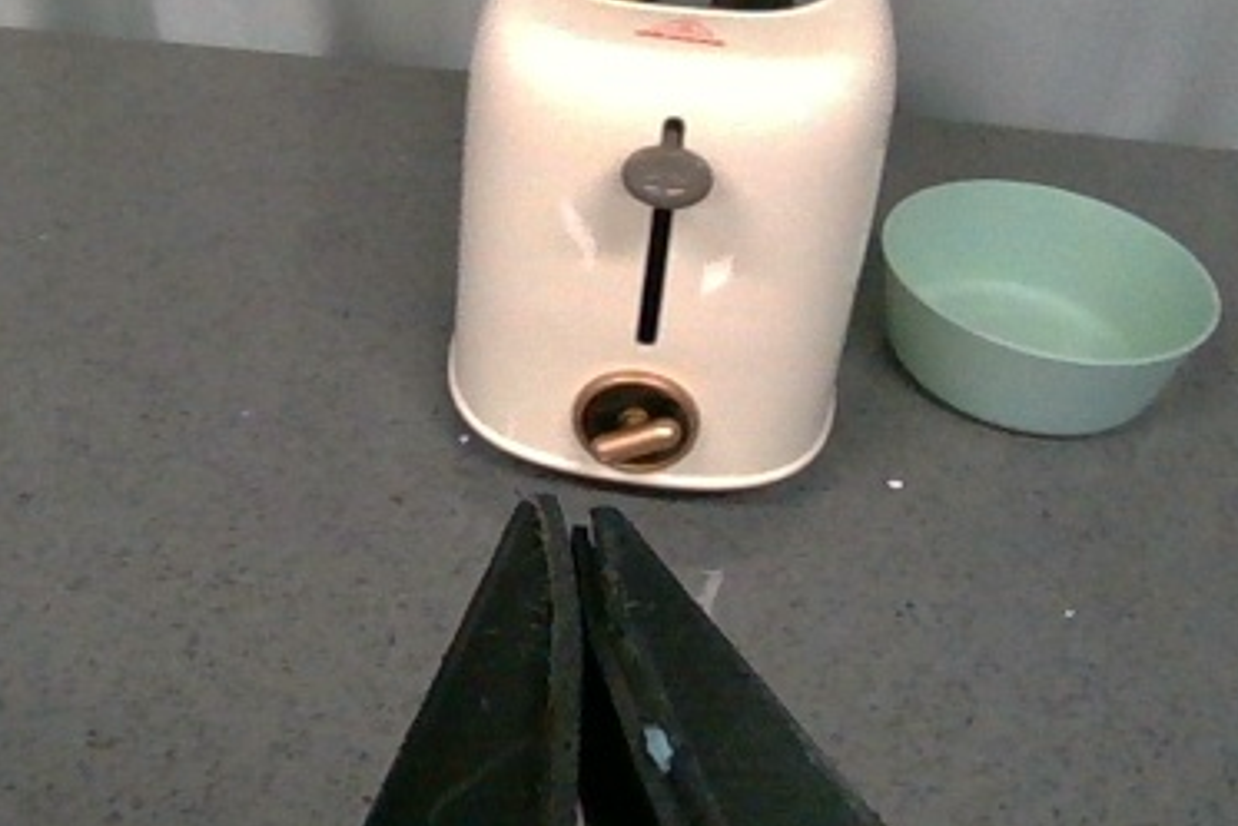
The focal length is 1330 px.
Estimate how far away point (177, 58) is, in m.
0.745
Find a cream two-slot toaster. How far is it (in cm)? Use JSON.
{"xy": [675, 150], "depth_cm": 35.1}
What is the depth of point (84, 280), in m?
0.556
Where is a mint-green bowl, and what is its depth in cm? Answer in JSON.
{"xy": [1043, 310], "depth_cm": 53.9}
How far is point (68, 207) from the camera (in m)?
0.606
